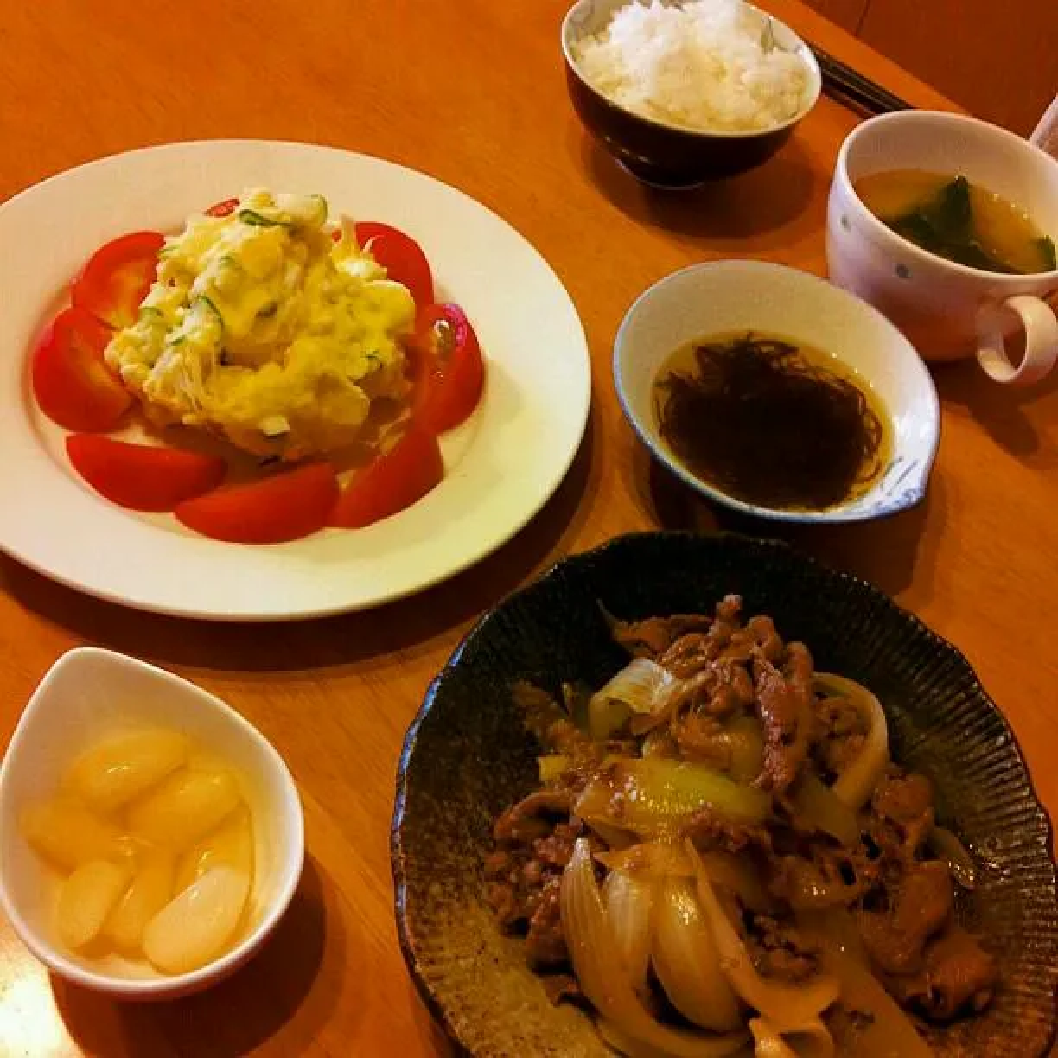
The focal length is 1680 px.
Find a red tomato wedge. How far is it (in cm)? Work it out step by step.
Position in the image: (267, 507)
Opposite edges: (184, 522), (337, 491)
Apparent size = √((337 − 184)² + (522 − 491)²) = 156 px
Actual size ≈ 5.9 cm
Distance = focal length × actual size / apparent size = 1680 × 5.9 / 156 = 63.5 cm
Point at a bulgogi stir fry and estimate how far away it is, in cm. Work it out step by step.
Position in the image: (733, 854)
Opposite edges: (516, 692), (962, 1013)
Apparent size = √((962 − 516)² + (1013 − 692)²) = 550 px
Actual size ≈ 17.9 cm
Distance = focal length × actual size / apparent size = 1680 × 17.9 / 550 = 54.7 cm
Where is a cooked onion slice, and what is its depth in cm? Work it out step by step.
Position in the image: (745, 970)
Opposite edges: (687, 842), (808, 1020)
Apparent size = √((808 − 687)² + (1020 − 842)²) = 215 px
Actual size ≈ 6.7 cm
Distance = focal length × actual size / apparent size = 1680 × 6.7 / 215 = 52.4 cm
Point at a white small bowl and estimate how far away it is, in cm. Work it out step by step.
Position in the image: (797, 324)
Opposite edges: (635, 303), (939, 438)
Apparent size = √((939 − 635)² + (438 − 303)²) = 333 px
Actual size ≈ 14.1 cm
Distance = focal length × actual size / apparent size = 1680 × 14.1 / 333 = 71.1 cm
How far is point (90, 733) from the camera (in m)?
0.536
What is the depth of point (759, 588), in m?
0.615
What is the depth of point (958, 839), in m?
0.576
